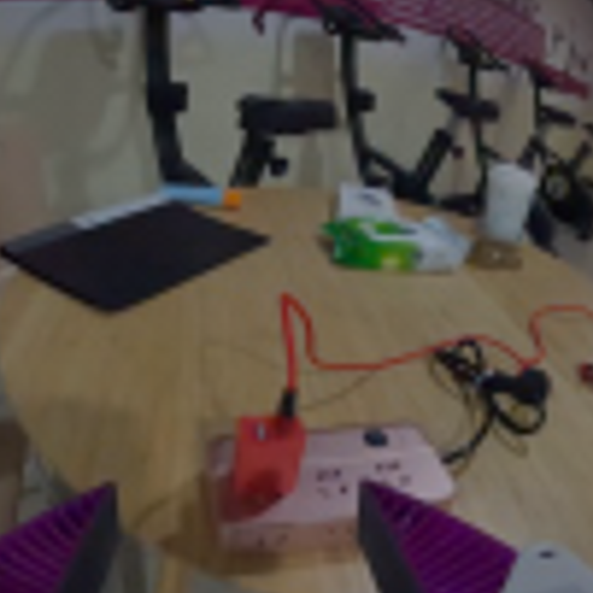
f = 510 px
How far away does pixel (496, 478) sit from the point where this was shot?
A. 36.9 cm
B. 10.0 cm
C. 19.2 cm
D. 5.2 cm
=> A
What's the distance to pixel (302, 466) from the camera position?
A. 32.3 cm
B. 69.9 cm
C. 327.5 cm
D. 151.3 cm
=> A
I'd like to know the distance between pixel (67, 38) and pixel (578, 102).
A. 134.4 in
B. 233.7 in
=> B
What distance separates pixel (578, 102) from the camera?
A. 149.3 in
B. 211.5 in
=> B
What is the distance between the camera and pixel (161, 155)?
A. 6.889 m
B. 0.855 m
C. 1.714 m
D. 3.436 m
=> C
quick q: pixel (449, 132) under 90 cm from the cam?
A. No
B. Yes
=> A
